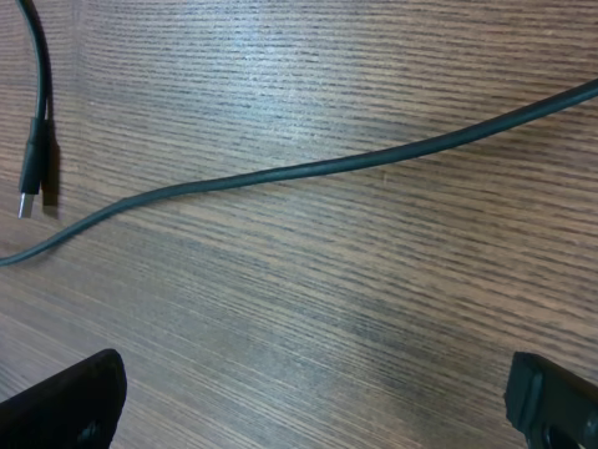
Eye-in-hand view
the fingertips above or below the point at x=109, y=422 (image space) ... above
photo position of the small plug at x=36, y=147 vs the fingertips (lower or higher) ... higher
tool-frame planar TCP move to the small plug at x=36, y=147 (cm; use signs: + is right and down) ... [-14, -2]
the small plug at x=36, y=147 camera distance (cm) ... 19
